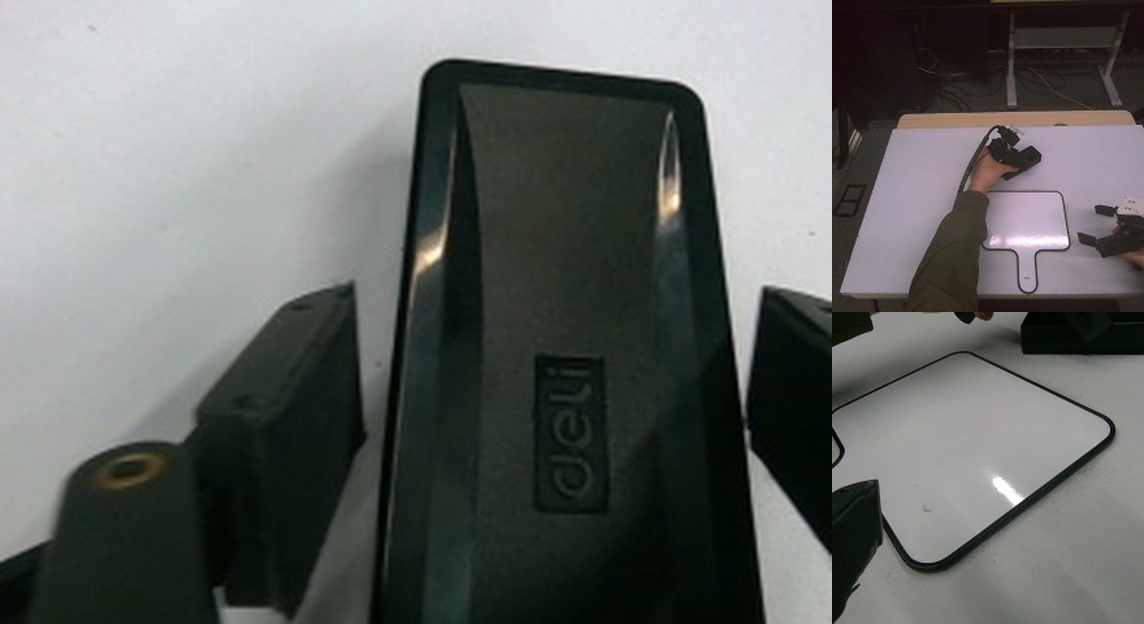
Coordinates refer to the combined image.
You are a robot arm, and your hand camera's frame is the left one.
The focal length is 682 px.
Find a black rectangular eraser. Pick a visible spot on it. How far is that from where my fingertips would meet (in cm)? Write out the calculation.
Where the fingertips would meet: pixel (555, 336), depth ≈ 11.4 cm
Black rectangular eraser: pixel (561, 371), depth ≈ 7.9 cm
Ahead = object depth − fingertip depth = 7.9 − 11.4 = -3.5 cm
Right of the fingertips ≈ -0.2 cm
Down from the fingertips ≈ 0.2 cm
Distance = √(ahead² + right² + down²) = √((-3.5)² + (-0.2)² + 0.2²) = 3.5 cm
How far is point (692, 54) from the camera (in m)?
0.162
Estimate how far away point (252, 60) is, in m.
0.146
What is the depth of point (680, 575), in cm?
7.2
